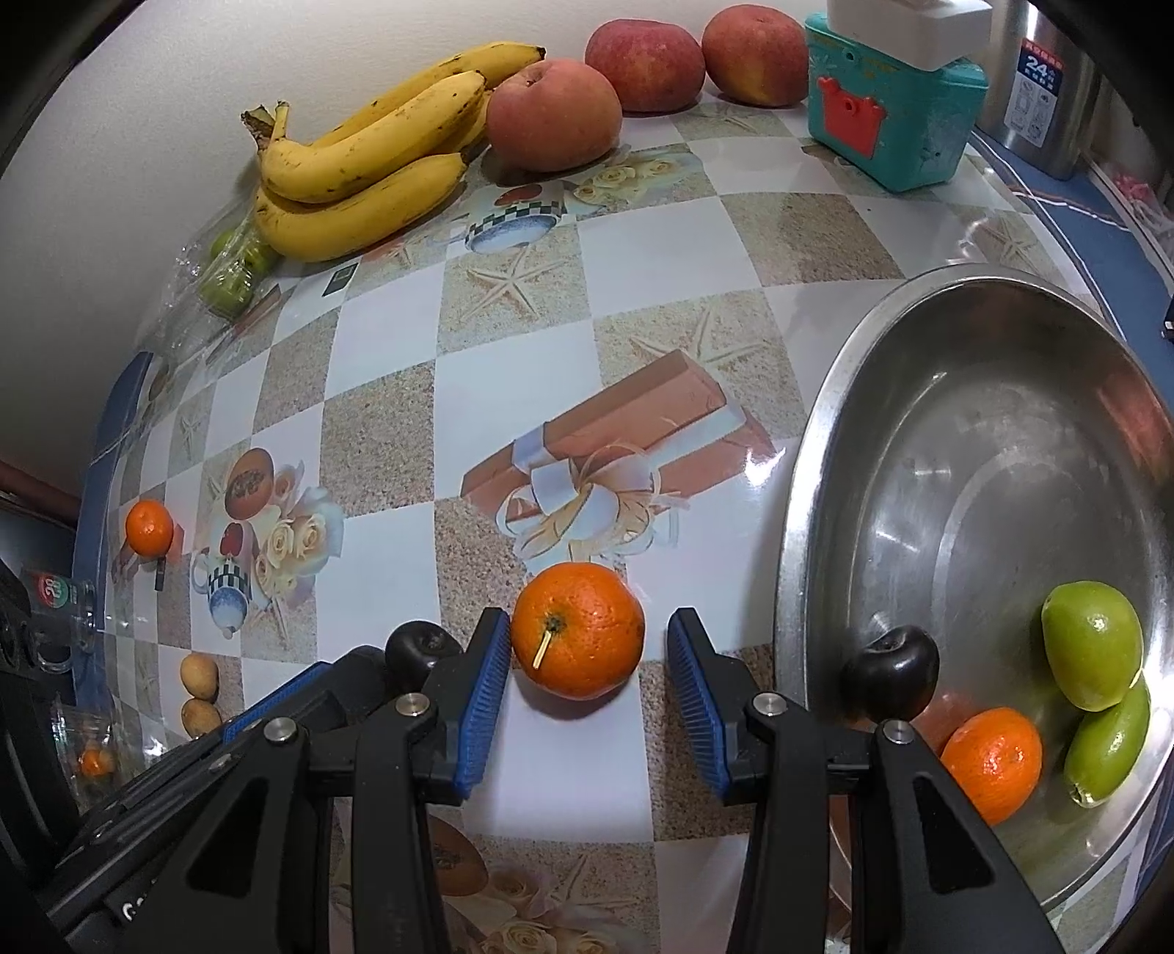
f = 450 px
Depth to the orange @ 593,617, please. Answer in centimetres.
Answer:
roughly 10.9 centimetres
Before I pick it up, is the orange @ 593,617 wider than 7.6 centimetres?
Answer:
no
